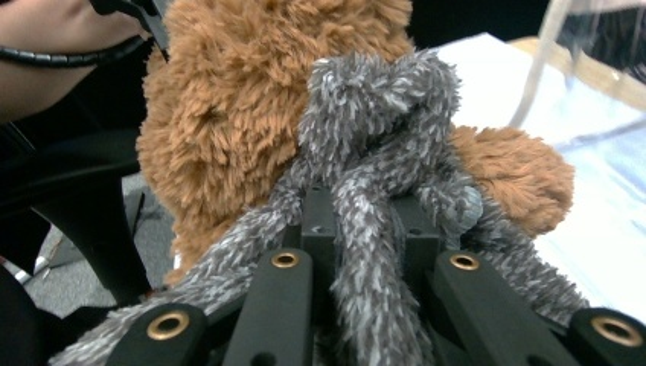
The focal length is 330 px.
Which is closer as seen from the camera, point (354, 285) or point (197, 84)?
point (354, 285)

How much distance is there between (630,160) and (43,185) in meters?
0.59

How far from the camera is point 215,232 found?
0.378ft

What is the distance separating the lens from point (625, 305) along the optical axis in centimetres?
21.7

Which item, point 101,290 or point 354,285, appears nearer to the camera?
point 354,285

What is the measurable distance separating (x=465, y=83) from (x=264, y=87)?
1.381 feet

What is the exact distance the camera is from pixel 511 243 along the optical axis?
0.09 meters

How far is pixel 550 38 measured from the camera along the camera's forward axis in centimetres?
21.7

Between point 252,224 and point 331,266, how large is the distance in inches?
1.11

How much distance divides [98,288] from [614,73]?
1.44m

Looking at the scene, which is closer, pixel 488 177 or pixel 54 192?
pixel 488 177

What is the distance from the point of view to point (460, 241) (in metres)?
0.10

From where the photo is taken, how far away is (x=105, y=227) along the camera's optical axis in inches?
17.43

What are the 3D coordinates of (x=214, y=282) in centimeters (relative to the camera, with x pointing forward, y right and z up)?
(8.0, -2.6, -2.4)

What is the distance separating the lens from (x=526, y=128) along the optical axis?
35.9 cm

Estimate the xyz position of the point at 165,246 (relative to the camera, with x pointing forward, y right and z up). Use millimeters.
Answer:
(1224, -583, -231)

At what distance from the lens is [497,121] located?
377 mm
